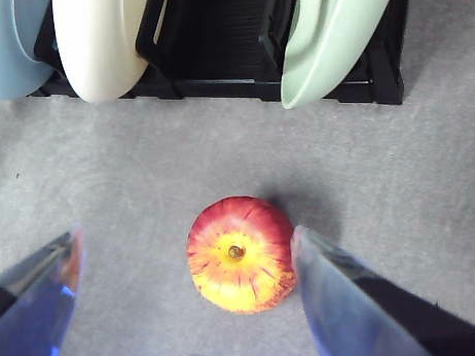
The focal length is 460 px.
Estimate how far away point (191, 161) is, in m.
0.381
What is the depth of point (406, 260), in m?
0.283
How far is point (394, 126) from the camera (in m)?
0.312
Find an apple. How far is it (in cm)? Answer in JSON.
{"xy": [233, 228], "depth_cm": 27.6}
